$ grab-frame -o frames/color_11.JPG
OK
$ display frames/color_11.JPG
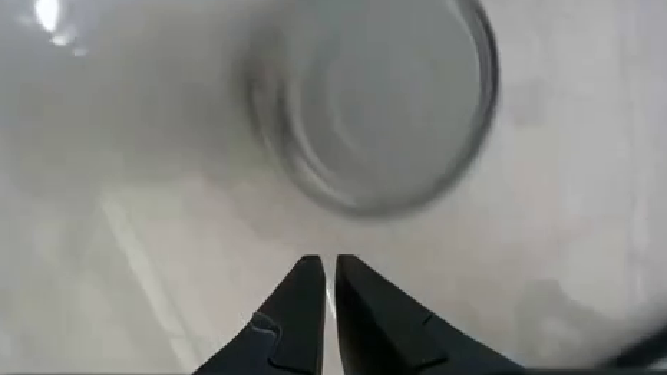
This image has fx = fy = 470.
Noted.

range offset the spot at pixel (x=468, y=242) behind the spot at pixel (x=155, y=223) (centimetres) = 6.1
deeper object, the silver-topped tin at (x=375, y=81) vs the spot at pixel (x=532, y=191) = spot at pixel (x=532, y=191)
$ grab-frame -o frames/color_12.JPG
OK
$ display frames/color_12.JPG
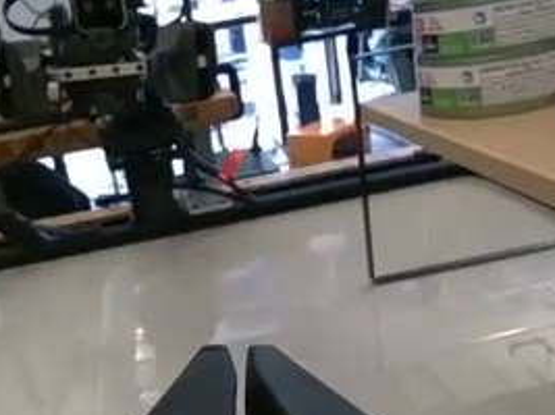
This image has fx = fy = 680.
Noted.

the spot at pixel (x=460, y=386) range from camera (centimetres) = 39.6
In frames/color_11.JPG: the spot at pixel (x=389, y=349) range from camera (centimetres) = 6.8
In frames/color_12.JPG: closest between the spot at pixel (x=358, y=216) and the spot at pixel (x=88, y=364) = spot at pixel (x=88, y=364)
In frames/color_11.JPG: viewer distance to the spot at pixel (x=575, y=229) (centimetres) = 25.6
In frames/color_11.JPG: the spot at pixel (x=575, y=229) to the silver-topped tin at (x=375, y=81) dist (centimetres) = 14.5
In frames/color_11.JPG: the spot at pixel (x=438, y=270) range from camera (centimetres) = 22.8
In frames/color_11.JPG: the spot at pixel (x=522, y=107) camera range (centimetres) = 22.0
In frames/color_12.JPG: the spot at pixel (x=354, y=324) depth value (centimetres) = 48.3
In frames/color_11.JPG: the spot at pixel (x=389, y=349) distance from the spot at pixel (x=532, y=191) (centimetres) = 19.2
